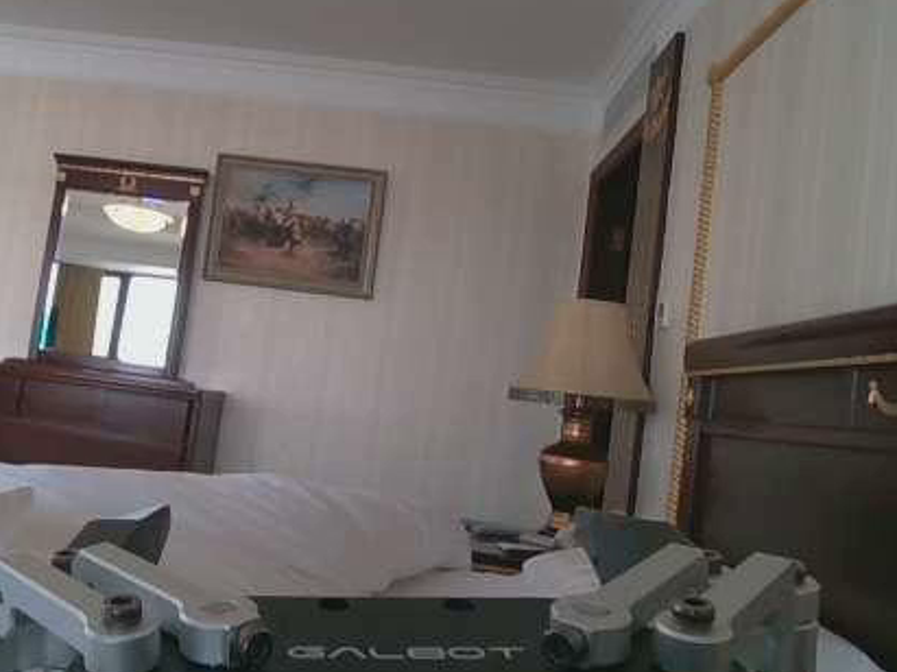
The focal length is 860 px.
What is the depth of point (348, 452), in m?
3.850
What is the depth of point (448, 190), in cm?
392.6
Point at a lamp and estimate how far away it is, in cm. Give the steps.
Position in the image: (585, 365)
Endpoints: (557, 314), (606, 479)
Size in pixels = sqrt((606 - 557)**2 + (479 - 314)**2) = 172 px
True size ~ 50.6 cm
Depth = focal length * true size / size in pixels = 860 * 50.6 / 172 = 253.0 cm
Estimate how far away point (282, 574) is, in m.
1.153
